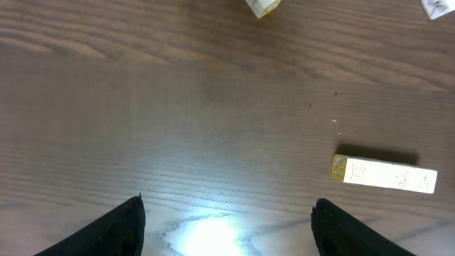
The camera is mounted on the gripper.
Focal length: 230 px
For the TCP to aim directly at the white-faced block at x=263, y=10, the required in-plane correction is 1.6 inches right and 3.1 inches up.
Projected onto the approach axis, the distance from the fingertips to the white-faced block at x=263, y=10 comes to 9.2 inches.
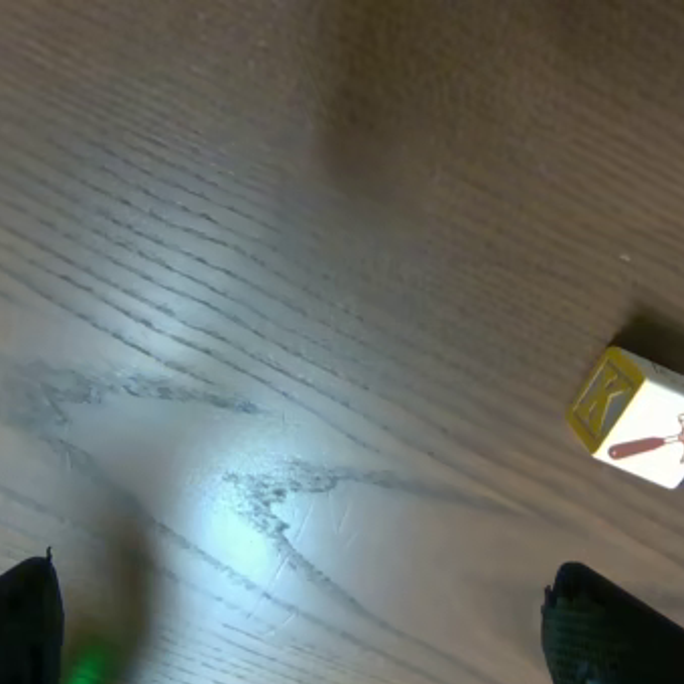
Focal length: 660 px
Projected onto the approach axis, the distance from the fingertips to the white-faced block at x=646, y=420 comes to 3.9 inches.
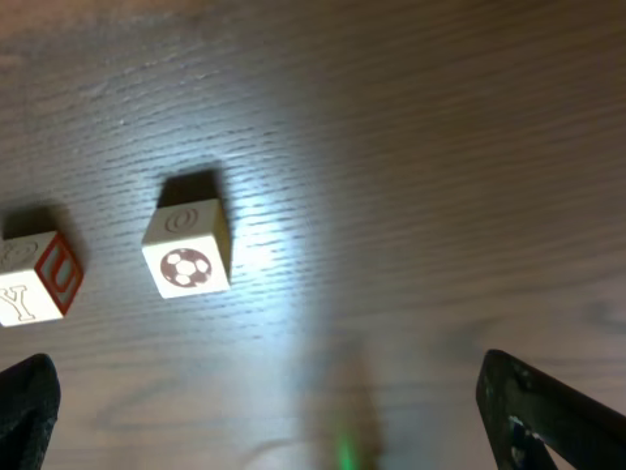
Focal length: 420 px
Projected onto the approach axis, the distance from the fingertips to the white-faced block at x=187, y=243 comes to 3.1 inches.
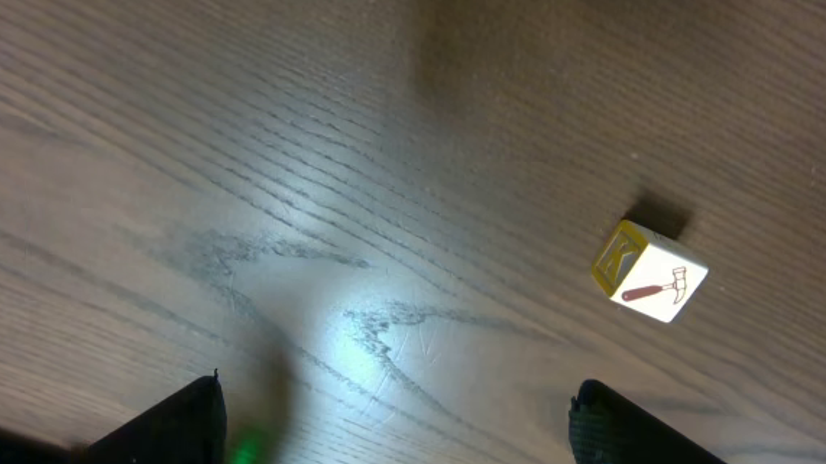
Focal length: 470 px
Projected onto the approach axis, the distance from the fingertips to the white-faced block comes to 3.9 inches.
